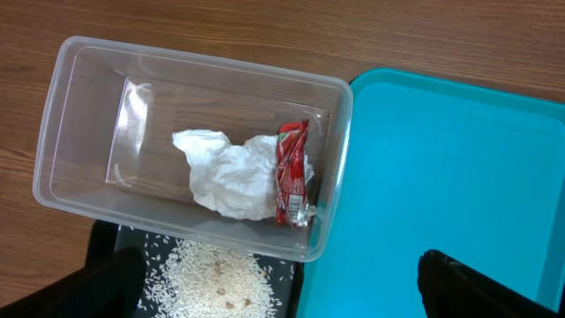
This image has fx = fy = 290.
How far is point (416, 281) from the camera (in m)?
0.365
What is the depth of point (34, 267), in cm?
40.3
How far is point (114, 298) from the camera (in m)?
0.079
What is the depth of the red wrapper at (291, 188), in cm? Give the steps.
Physical size ≈ 12.8 cm
Endpoints: (291, 123), (291, 226)
Apparent size = 226 − 123 = 103 px
Distance = focal length × physical size ÷ apparent size = 290 × 12.8 ÷ 103 = 36.0 cm
